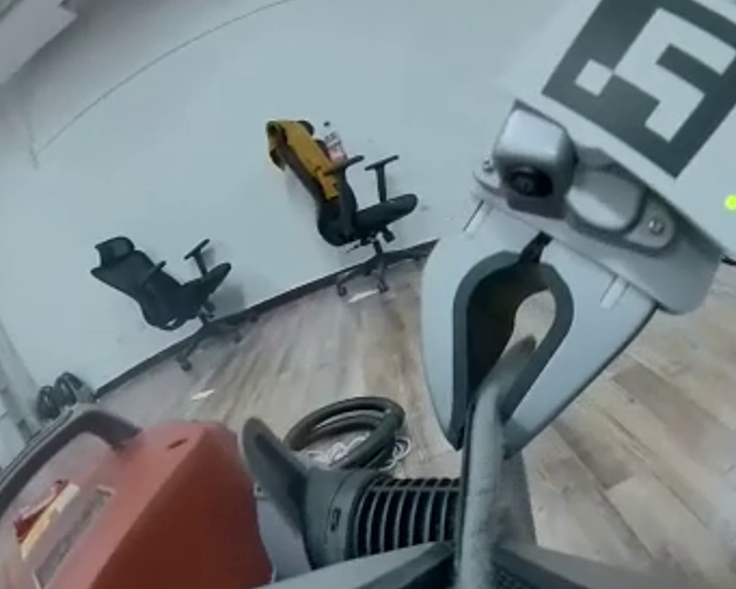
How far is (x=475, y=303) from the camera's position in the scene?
0.504 ft

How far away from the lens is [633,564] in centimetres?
24.9

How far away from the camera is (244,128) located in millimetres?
2511

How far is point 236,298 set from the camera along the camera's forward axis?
285.1 cm

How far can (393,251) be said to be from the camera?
2657mm

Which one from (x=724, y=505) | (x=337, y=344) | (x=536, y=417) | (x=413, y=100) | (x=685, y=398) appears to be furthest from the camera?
(x=413, y=100)

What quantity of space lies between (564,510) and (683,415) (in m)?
0.346

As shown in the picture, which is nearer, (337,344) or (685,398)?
(685,398)

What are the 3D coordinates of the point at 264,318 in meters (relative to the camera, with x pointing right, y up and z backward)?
(-0.814, -0.166, -2.627)

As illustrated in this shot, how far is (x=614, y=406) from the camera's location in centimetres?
54.3

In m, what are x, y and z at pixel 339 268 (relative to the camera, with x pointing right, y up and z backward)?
(-0.232, 0.215, -2.816)

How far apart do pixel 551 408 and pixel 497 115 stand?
2977mm

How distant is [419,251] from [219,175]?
166.8cm

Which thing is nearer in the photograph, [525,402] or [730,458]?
[525,402]

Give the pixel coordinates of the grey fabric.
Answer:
(482,553)

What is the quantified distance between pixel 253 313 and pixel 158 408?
47.88 inches

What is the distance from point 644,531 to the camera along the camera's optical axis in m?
0.282

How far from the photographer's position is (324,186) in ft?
7.066

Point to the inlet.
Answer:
(378, 516)
